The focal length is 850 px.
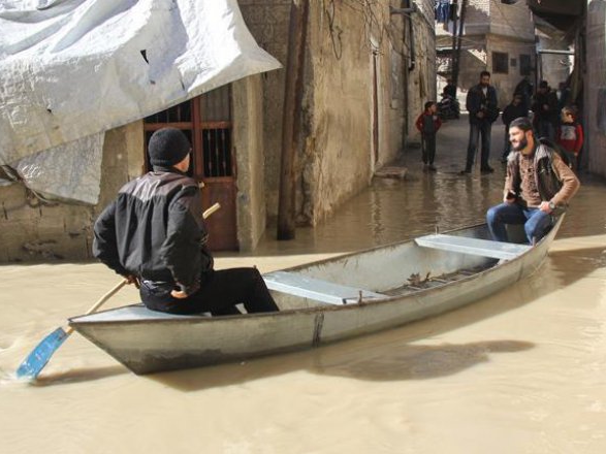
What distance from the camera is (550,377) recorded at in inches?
194

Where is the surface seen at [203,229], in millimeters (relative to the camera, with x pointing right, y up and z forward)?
(-531, -14, 4580)

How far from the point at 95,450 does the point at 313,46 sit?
6166 mm

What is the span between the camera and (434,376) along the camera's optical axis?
16.5 ft

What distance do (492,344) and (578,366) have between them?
25.3 inches

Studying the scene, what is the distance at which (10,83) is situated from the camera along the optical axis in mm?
7790

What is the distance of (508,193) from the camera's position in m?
7.85

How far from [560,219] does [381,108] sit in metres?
8.64

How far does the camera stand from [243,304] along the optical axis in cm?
545

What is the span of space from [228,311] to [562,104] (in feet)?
42.6

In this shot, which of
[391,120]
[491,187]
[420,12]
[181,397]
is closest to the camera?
[181,397]

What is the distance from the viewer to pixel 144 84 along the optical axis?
7945mm

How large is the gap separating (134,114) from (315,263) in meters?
2.62

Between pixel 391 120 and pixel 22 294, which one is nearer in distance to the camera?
pixel 22 294

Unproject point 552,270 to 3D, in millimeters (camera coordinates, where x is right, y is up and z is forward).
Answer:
(2263, -397, 7688)

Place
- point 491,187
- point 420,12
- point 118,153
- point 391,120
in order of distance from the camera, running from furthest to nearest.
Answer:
point 420,12 → point 391,120 → point 491,187 → point 118,153

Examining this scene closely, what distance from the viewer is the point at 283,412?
455 centimetres

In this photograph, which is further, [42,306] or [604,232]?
[604,232]

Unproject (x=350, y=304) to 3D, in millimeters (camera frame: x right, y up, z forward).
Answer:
(297, -488, 5332)

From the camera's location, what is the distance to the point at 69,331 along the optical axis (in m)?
4.88

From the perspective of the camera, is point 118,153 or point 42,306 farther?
point 118,153

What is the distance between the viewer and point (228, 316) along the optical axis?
4813 mm

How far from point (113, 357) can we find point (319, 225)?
5.44 meters
